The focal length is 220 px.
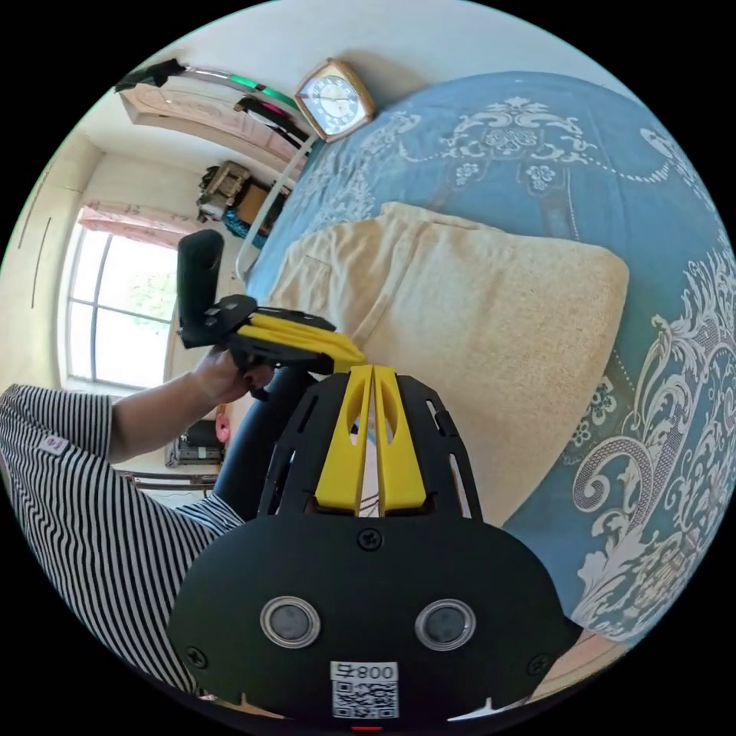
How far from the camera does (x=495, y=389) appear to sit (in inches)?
5.89

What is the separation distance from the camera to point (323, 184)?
51.4 centimetres

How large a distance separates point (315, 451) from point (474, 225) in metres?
0.24

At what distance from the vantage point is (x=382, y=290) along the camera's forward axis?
248 mm

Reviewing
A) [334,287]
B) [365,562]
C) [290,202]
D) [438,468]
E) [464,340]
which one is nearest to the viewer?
[365,562]

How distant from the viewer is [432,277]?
201mm

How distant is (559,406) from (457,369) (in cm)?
8.7

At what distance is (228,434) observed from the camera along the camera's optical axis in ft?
8.87

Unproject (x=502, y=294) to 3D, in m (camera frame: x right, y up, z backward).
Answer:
(0.113, 0.068, -0.152)

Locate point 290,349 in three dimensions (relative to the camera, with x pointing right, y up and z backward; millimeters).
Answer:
(-59, 21, -160)

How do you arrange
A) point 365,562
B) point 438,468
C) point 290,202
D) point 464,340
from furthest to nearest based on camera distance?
point 290,202 → point 464,340 → point 438,468 → point 365,562

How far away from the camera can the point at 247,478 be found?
302 millimetres

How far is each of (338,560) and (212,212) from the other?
244.2cm

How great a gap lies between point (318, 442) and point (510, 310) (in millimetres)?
169

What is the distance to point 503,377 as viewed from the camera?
14.7 centimetres

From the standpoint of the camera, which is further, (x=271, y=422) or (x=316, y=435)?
(x=271, y=422)

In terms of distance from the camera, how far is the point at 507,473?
0.13 m

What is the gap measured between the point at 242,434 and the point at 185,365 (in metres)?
3.16

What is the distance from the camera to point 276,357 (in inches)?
6.22

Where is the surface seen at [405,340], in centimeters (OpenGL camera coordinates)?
(3.8, 3.5, -21.5)

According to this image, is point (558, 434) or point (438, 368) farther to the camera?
point (438, 368)

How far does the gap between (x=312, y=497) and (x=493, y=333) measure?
0.553 feet
